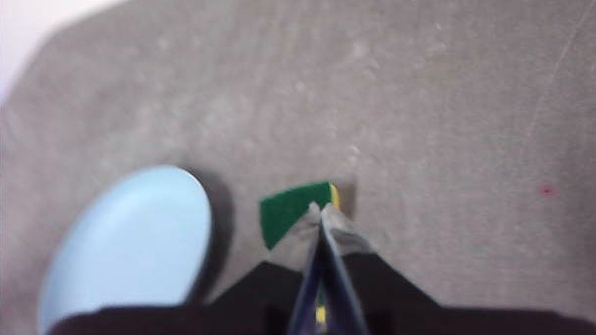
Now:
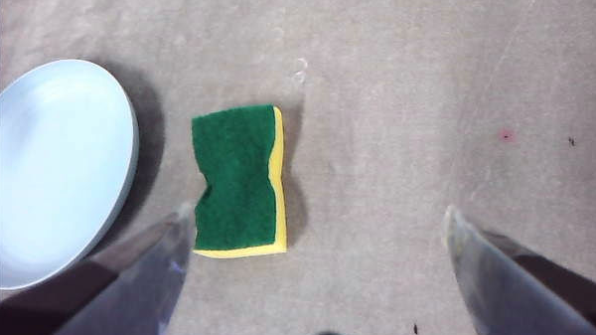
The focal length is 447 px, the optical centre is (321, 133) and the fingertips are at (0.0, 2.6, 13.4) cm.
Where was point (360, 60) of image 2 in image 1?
[404, 141]
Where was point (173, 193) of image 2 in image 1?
[241, 273]
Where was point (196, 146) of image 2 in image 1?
[262, 225]
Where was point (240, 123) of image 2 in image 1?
[301, 199]
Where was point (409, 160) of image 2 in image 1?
[458, 222]
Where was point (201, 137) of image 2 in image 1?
[267, 216]
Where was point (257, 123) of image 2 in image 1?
[315, 197]
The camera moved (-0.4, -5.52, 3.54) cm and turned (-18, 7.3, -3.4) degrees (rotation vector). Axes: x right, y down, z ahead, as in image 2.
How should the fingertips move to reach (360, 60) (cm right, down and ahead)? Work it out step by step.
Same point in image 1: (404, 141)
Lens distortion: small
With the camera's turn undone = (404, 141) rotated by (18, -7.3, 3.4) degrees = (352, 1)
Disparity in y = 1 - 60 = -59 px
Pixels from centre = 1 - 133 = -132 px
Depth = (focal length · move down - pixels from centre · move ahead) / disparity = (447 · (-5.52) - (-132) · 3.54) / (-59) = (-2467.44 - (-467.28)) / (-59) = -2000.16 / (-59) = 33.9 cm
Right of the camera = (x - centre x) · depth / focal length = (360 - 321) · 33.9 / 447 = 3.0 cm
Down from the camera = (y - centre y) · depth / focal length = (60 - 133) · 33.9 / 447 = -5.5 cm
From the fingertips = (right, down, depth) - fingertips = (3.0, -5.5, 33.9) - (0.0, 2.6, 13.4) = (3.0, -8.1, 20.5) cm
Between the fingers? no
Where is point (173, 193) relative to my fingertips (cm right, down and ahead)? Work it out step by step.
Same point in image 1: (241, 273)
Lens distortion: small
With the camera's turn undone = (241, 273) rotated by (18, -7.3, 3.4) degrees = (181, 124)
Disparity in y = 124 - 193 = -69 px
Pixels from centre = 124 - 133 = -9 px
Depth = (focal length · move down - pixels from centre · move ahead) / disparity = (447 · (-5.52) - (-9) · 3.54) / (-69) = (-2467.44 - (-31.86)) / (-69) = -2435.58 / (-69) = 35.3 cm
Right of the camera = (x - centre x) · depth / focal length = (173 - 321) · 35.3 / 447 = -11.7 cm
Down from the camera = (y - centre y) · depth / focal length = (193 - 133) · 35.3 / 447 = 4.7 cm
From the fingertips = (right, down, depth) - fingertips = (-11.7, 4.7, 35.3) - (0.0, 2.6, 13.4) = (-11.7, 2.1, 21.9) cm
Between the fingers? no
